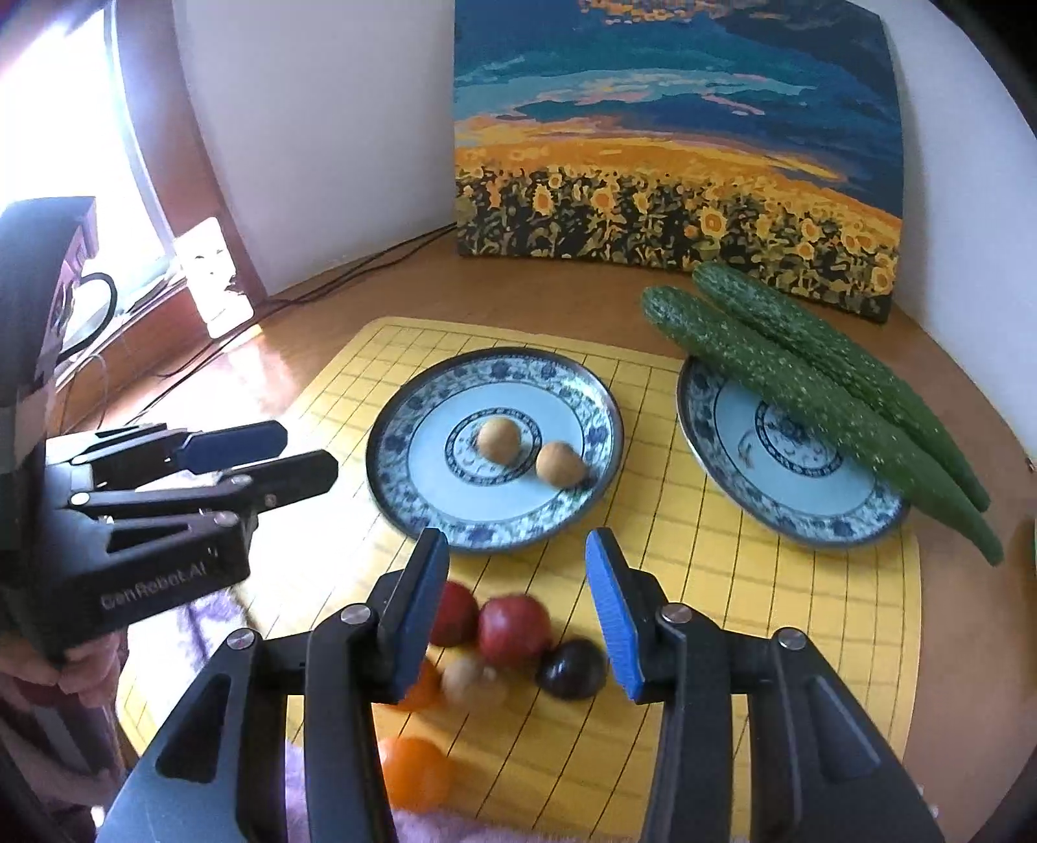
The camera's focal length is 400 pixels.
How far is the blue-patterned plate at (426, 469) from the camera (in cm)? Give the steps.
Physical size ≈ 14.4 cm
Opposite edges: (369, 483), (619, 416)
Apparent size = √((619 - 369)² + (483 - 416)²) = 259 px
Distance from the camera = focal length × physical size / apparent size = 400 × 14.4 / 259 = 22.2 cm
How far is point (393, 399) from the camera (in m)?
0.250
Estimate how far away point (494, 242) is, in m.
0.401
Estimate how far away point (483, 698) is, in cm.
13.0
